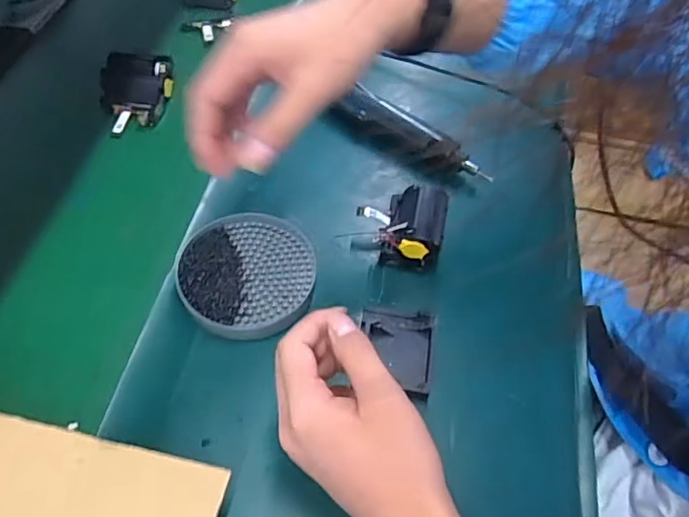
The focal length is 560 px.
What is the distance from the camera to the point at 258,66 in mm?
344

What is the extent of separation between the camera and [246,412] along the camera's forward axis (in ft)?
1.372

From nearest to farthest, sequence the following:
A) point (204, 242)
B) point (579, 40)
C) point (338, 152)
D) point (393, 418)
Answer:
1. point (393, 418)
2. point (579, 40)
3. point (204, 242)
4. point (338, 152)

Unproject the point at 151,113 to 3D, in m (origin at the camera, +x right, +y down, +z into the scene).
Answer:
(-0.209, -0.157, 0.601)

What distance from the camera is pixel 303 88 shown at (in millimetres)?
348

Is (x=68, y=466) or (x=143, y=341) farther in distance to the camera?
(x=143, y=341)

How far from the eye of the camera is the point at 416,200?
48.6cm

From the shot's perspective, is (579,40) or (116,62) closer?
(579,40)

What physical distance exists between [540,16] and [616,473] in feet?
1.300

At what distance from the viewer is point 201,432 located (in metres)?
0.405

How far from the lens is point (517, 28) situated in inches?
15.65

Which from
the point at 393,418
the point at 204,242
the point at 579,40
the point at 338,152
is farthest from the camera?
the point at 338,152

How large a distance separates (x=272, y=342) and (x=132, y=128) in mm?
308

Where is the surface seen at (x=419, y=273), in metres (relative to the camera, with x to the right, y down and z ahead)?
(0.067, 0.014, 0.497)

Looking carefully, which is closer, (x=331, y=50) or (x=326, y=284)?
(x=331, y=50)

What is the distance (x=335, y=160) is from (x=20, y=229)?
0.385 metres

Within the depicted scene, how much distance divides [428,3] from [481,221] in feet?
0.761

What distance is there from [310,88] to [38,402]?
0.333 m

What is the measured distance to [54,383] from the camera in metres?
0.462

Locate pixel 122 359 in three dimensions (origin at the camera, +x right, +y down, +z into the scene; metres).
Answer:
(-0.196, 0.089, 0.492)

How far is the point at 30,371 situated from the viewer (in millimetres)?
461

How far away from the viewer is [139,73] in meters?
0.623

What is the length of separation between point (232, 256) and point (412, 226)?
0.513ft
